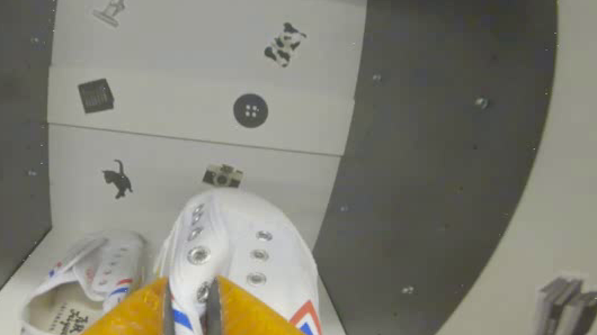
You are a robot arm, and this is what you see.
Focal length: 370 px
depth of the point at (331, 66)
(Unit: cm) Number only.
39.4
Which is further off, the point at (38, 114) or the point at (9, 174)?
point at (38, 114)
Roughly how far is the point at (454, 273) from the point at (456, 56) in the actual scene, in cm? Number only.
16.2
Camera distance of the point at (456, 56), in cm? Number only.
23.6
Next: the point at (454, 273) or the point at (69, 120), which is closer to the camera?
point at (454, 273)
